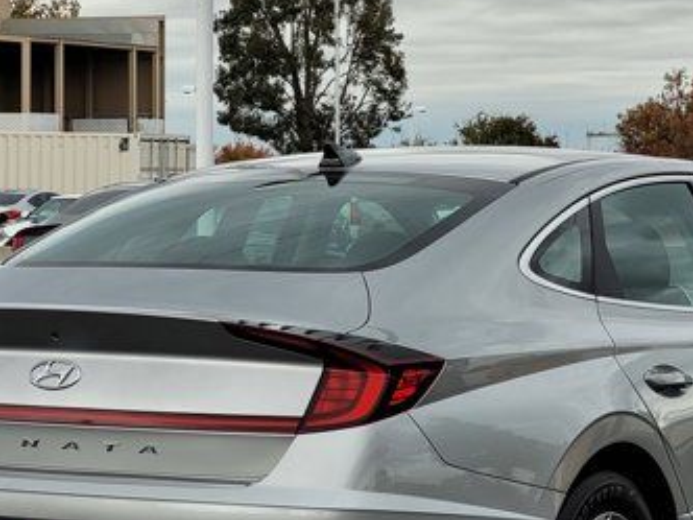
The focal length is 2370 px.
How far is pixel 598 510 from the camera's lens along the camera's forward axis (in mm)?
6135

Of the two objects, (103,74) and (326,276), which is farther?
(103,74)

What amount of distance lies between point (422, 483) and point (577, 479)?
601mm

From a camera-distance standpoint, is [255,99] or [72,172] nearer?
[72,172]

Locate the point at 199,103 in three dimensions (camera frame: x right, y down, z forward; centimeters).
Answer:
(-154, -164, 2485)

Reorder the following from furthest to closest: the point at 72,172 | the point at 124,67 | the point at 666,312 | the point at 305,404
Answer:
the point at 124,67 → the point at 72,172 → the point at 666,312 → the point at 305,404

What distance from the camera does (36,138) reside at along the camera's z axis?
54094mm

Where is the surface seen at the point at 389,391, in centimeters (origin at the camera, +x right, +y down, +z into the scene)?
(10, 31, 560)

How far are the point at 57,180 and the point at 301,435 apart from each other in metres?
49.0

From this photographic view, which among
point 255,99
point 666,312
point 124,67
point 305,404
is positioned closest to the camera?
point 305,404

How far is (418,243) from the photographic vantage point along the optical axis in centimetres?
617

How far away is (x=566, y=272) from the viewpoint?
254 inches

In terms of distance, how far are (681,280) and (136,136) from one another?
149 feet

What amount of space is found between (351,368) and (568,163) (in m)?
1.55

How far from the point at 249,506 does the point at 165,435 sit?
0.94 feet

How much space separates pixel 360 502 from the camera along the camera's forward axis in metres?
5.50

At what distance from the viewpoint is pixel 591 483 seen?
19.9ft

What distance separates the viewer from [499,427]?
228 inches

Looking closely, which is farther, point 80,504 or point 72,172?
point 72,172

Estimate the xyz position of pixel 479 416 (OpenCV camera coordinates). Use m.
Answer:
(0.32, 0.38, 5.76)

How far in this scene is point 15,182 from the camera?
5433 centimetres

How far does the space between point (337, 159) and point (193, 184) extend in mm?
452

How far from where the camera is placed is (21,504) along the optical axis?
5.71 m
